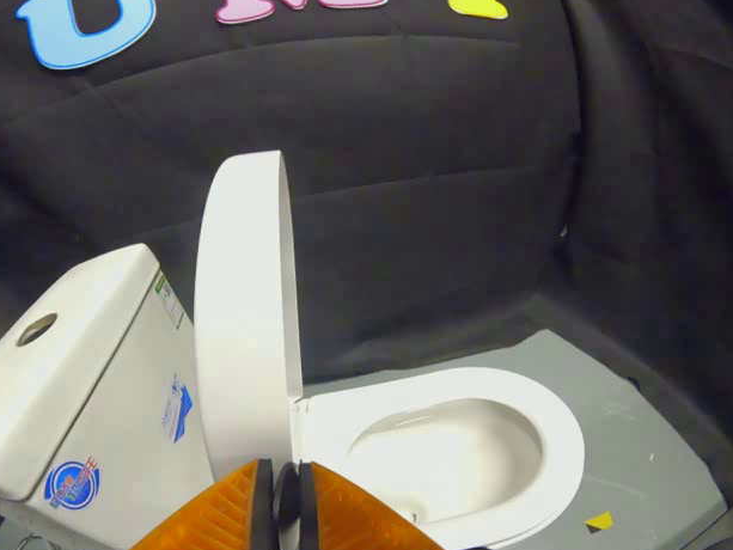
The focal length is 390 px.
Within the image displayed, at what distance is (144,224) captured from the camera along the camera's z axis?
74.1cm

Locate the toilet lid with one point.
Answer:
(243,327)

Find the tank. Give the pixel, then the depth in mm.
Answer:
(56,386), 194 mm

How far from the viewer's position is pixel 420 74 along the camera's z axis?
0.722 metres

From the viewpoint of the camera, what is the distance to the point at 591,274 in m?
1.024

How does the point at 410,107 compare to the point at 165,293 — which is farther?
the point at 410,107

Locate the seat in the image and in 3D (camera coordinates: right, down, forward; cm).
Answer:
(456, 451), at (17.6, 35.2, 60.9)

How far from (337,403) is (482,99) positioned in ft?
2.624

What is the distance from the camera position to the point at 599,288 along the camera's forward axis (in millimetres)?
1014

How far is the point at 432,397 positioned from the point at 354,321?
0.476 meters

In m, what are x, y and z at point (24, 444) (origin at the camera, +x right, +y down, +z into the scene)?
(-0.202, 0.119, 0.140)

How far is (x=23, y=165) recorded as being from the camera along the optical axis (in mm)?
562

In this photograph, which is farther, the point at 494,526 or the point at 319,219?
the point at 319,219

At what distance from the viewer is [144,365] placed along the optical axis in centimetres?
33.1

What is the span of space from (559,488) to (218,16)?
1.068m

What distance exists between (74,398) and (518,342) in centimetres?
124.2

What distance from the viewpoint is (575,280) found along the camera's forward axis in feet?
3.545

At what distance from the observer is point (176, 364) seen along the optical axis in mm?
410

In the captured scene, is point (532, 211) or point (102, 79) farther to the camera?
point (532, 211)

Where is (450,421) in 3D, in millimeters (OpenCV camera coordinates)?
(158, 288, 623)
